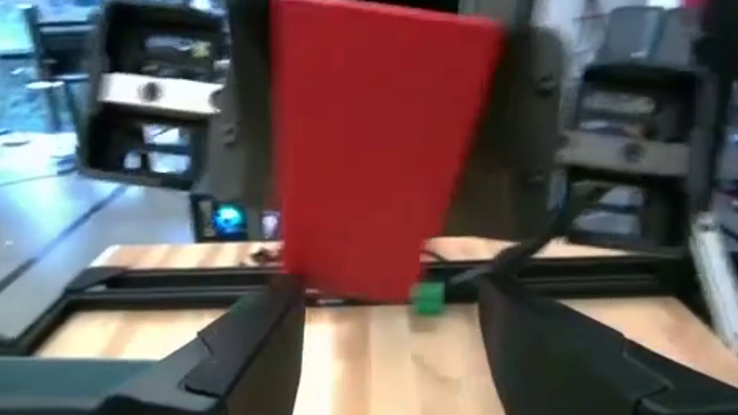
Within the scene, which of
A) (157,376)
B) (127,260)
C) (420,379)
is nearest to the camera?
(157,376)

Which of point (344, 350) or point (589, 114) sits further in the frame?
point (344, 350)

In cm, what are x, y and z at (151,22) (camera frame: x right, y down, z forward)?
(-7.0, -5.9, 16.0)

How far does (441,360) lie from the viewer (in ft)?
1.725

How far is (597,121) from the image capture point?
6.74 inches

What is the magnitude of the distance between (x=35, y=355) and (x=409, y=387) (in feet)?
1.317

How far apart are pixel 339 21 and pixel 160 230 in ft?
11.078

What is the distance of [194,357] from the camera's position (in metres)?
0.068

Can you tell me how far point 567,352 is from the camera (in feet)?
0.237

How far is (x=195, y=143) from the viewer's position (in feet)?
0.534

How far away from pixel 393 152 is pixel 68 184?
4840 millimetres

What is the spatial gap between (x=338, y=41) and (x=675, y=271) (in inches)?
26.70

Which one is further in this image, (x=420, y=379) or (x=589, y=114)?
(x=420, y=379)

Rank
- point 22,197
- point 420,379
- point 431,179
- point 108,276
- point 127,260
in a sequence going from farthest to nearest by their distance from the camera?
point 22,197, point 127,260, point 108,276, point 420,379, point 431,179

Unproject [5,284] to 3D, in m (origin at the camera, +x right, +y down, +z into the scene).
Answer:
(-1.937, 0.409, 2.628)

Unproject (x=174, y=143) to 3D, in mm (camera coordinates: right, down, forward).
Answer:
(-64, -21, 166)

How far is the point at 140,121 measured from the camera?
0.161 meters

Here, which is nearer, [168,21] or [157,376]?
[157,376]

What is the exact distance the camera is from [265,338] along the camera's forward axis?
0.244 feet

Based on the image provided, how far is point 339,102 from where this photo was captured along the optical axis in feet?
0.302

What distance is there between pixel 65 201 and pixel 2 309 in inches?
64.52

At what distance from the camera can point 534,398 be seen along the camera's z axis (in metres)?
0.083
